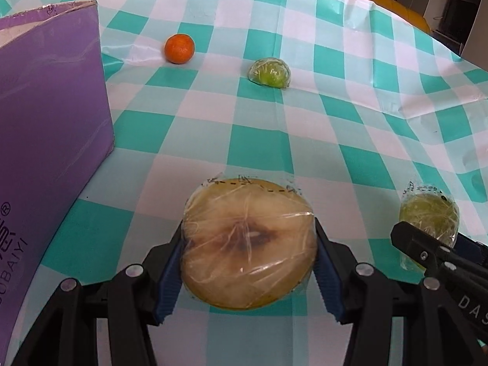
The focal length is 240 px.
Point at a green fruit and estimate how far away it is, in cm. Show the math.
Pixel: (272, 73)
Edges: (250, 68), (290, 75)
Size in the image = √((290 − 250)² + (75 − 68)²) = 41 px
Physical size ≈ 5.3 cm
Depth = focal length × physical size / size in the image = 240 × 5.3 / 41 = 31.0 cm
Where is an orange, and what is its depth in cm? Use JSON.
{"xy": [179, 48], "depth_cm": 29.1}
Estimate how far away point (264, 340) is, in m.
0.104
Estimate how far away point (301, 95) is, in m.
0.308
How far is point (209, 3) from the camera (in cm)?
33.5
